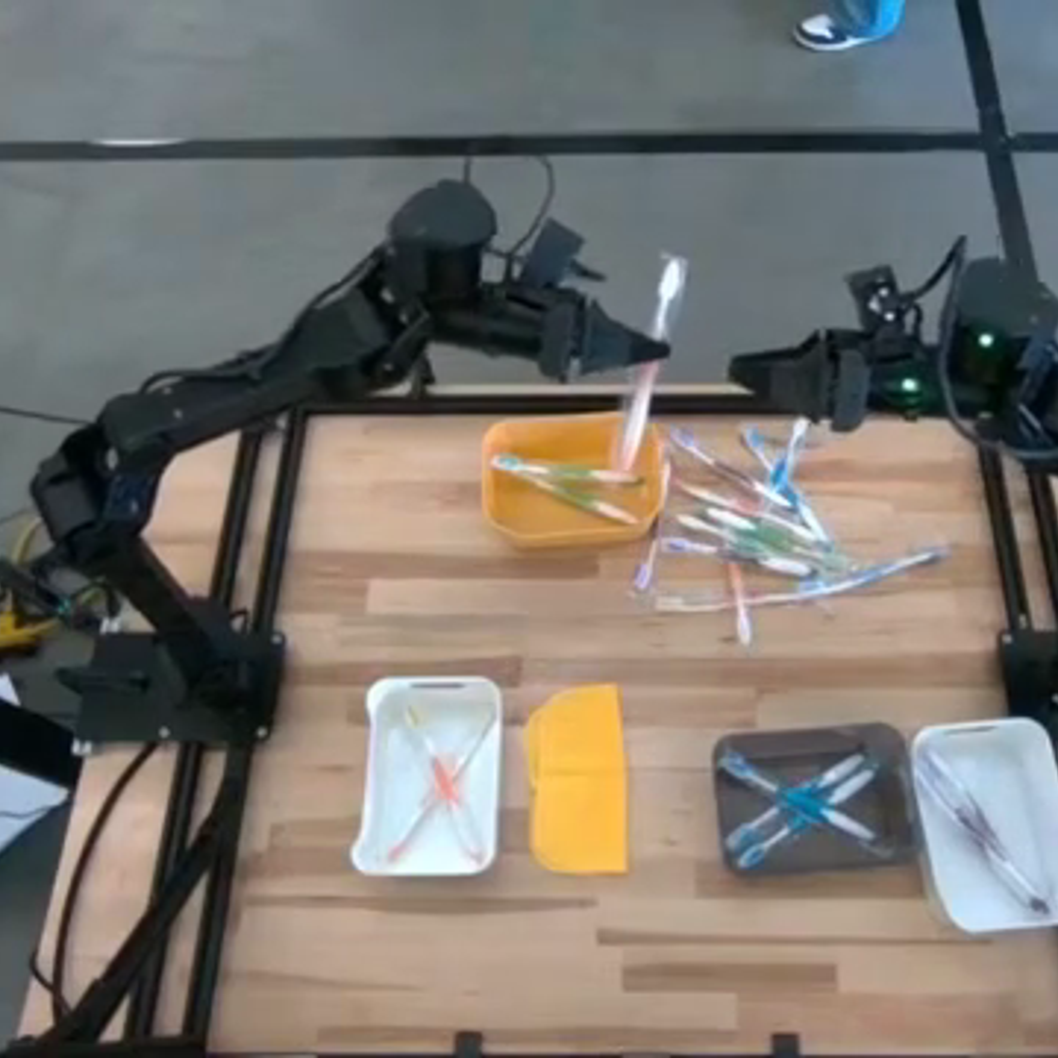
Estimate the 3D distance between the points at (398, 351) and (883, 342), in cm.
36.7
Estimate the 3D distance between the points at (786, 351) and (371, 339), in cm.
33.0
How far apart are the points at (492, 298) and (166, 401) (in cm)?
25.4
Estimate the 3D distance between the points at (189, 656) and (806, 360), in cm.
63.4
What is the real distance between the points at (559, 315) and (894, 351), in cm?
25.1
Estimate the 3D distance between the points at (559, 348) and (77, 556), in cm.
38.9
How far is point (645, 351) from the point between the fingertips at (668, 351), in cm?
2.2
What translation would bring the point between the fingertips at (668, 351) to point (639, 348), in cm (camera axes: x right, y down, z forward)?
-2.5, 0.0, -1.2
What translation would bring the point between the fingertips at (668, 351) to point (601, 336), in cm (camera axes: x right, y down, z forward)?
-5.6, -0.9, -1.7
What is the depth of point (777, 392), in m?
0.707
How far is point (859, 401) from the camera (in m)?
0.649
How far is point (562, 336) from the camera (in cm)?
68.5
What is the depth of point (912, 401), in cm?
71.0
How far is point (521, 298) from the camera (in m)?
0.750
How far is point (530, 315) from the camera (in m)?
0.747
